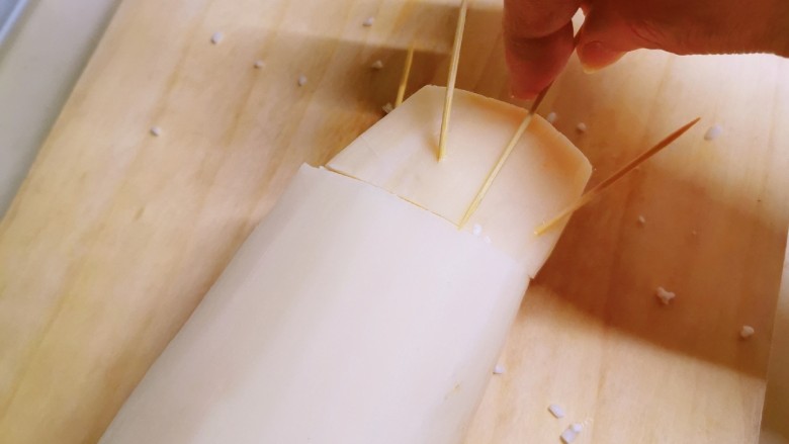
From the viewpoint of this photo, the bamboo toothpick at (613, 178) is 10in away.
